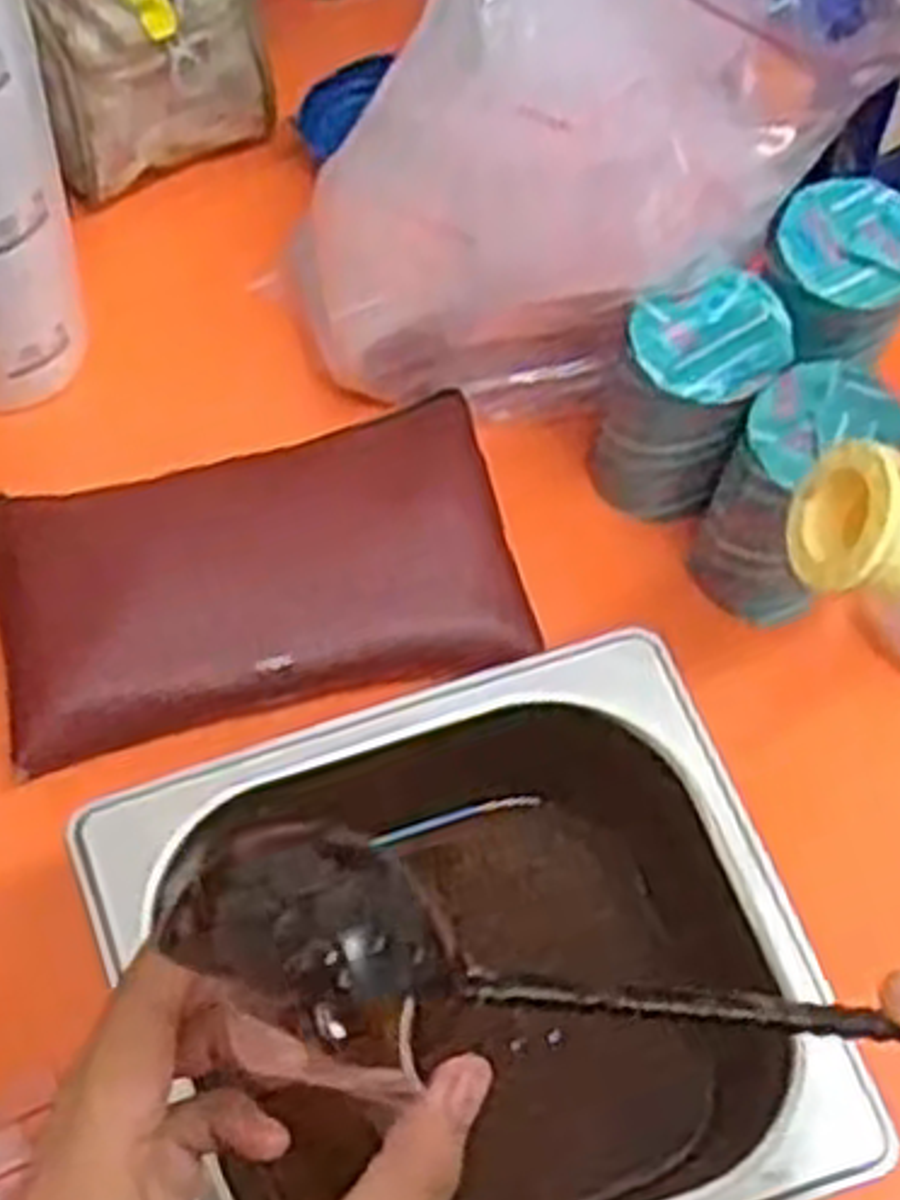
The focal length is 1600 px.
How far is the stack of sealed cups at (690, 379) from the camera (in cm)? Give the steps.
Opposite edges: (753, 273), (612, 507)
True size ≈ 9.1 cm
Size in pixels = √((753 - 612)² + (507 - 273)²) = 273 px
Depth = focal length · true size / size in pixels = 1600 · 9.1 / 273 = 53.3 cm
